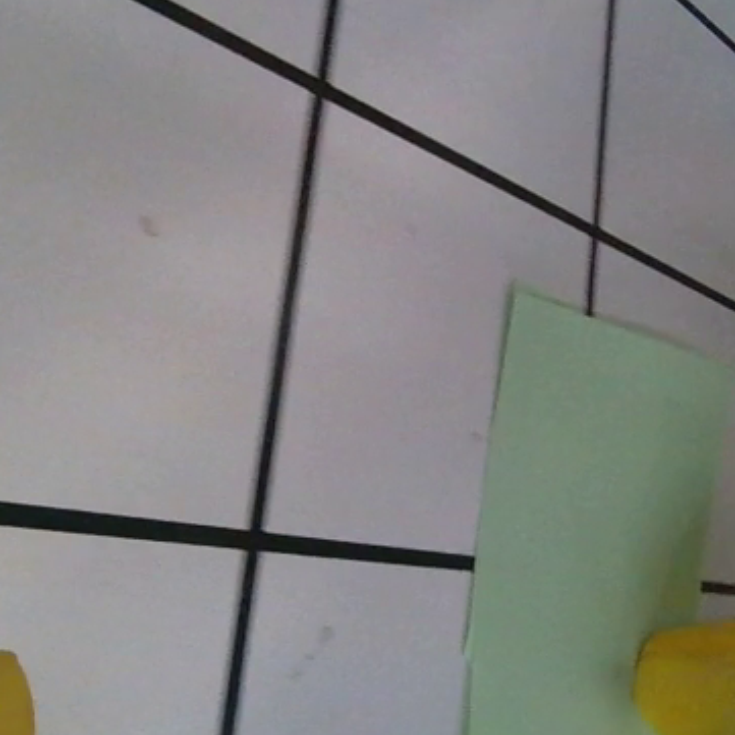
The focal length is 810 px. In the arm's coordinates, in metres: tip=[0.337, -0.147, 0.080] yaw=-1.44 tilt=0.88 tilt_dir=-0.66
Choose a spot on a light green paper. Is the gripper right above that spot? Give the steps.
Light green paper: pixel (611, 416)
Spot straight below the gripper: (149, 619)
Error right in the picture: about 0.140 m
Error up in the picture: about 0.045 m
Picture right, in the arm's axes = (cos(yaw), sin(yaw)) = (cos(-1.44), sin(-1.44)) = (0.130, -0.991)
Picture up, in the arm's axes = (-sin(yaw), cos(yaw)) = (0.991, 0.130)
Move = error right * picture right + error up * picture up = 0.140 * (0.130, -0.991) + 0.045 * (0.991, 0.130) = (0.063, -0.133) m
New position = tip + move = (0.337, -0.147) + (0.063, -0.133) = (0.400, -0.280) m
Length of the move = sqrt(0.063^2 + (-0.133)^2) = 0.147 m
Lined up (within 0.02 m)? 0.147 >= 0.02, so no
